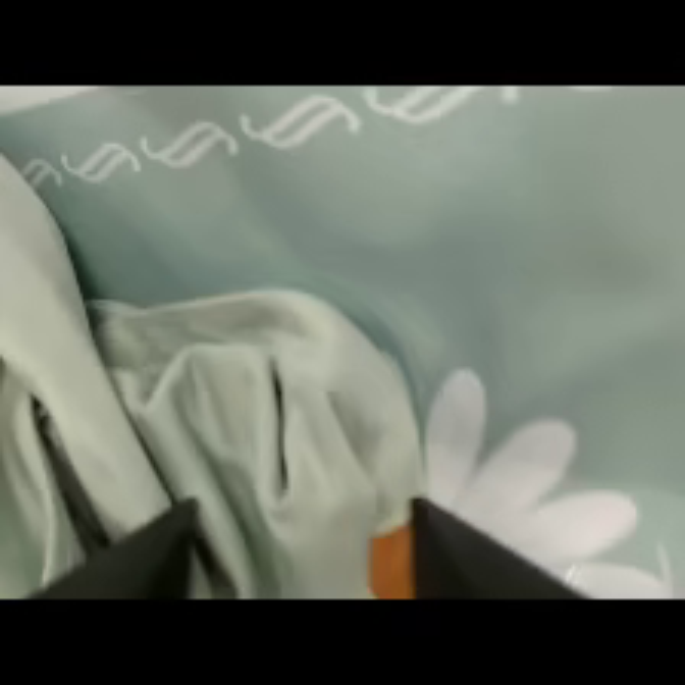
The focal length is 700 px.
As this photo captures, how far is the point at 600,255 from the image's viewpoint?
0.155 metres

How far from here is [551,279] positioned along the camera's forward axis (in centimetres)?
16.4

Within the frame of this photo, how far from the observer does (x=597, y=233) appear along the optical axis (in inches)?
6.03

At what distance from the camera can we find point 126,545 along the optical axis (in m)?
0.156

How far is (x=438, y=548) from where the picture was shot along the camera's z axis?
0.167 metres

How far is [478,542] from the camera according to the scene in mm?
159

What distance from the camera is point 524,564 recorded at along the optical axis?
14.8 centimetres

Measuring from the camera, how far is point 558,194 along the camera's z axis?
154mm

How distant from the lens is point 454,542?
0.528 feet
